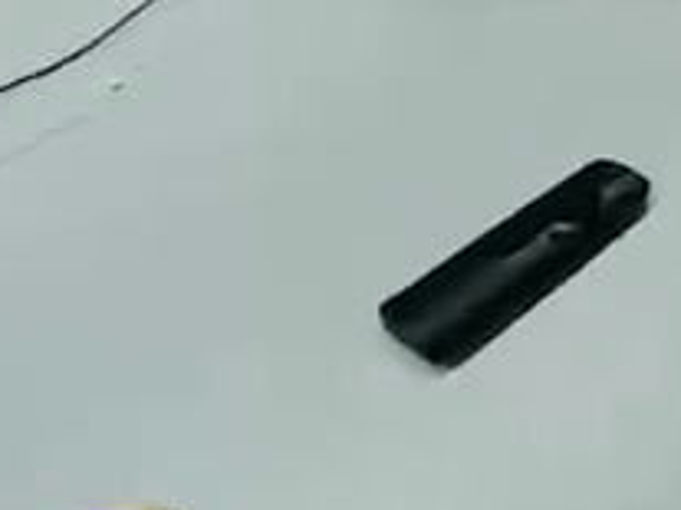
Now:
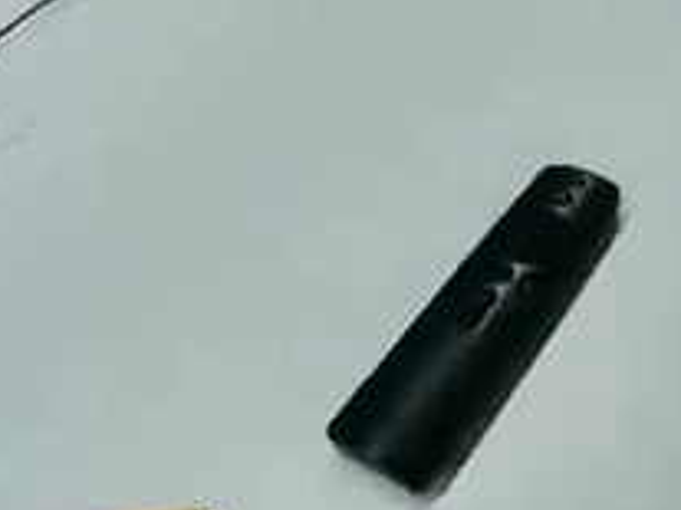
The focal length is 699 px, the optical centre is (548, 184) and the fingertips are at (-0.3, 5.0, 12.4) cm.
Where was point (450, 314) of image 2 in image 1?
[493, 248]
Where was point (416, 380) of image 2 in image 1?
[455, 287]
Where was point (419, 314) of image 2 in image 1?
[468, 246]
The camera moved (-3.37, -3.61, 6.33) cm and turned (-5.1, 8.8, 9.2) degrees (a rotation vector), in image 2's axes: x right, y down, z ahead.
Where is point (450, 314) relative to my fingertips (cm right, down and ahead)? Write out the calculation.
Match in image 1: (493, 248)
Lens distortion: small
With the camera's turn undone = (493, 248) rotated by (5.1, -8.8, -9.2) degrees = (390, 203)
Shift in y = 203 - 314 = -111 px
Pixels from centre = 203 - 184 = 19 px
Depth = (focal length * move down - pixels from centre * move ahead) / shift = (699 * (-3.61) - 19 * 6.33) / (-111) = (-2523.39 - 120.27) / (-111) = -2643.66 / (-111) = 23.8 cm
Right of the camera = (x - centre x) * depth / focal length = (450 - 548) * 23.8 / 699 = -3.3 cm
Down from the camera = (y - centre y) * depth / focal length = (314 - 184) * 23.8 / 699 = 4.4 cm
Offset = (right, down, depth) - fingertips = (-3.3, 4.4, 23.8) - (-0.3, 5.0, 12.4) = (-3.0, -0.6, 11.4) cm
Would closing now pinch that exact spot? no
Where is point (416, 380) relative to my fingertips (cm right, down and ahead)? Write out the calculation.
Match in image 1: (455, 287)
Lens distortion: small
With the camera's turn undone = (455, 287) rotated by (5.1, -8.8, -9.2) degrees = (358, 249)
Shift in y = 249 - 380 = -131 px
Pixels from centre = 249 - 184 = 65 px
Depth = (focal length * move down - pixels from centre * move ahead) / shift = (699 * (-3.61) - 65 * 6.33) / (-131) = (-2523.39 - 411.45) / (-131) = -2934.84 / (-131) = 22.4 cm
Right of the camera ~ -4.4 cm
Down from the camera ~ 6.5 cm
Offset = (right, down, depth) - fingertips = (-4.4, 6.5, 22.4) - (-0.3, 5.0, 12.4) = (-4.1, 1.5, 10.0) cm
Would closing now pinch that exact spot? no
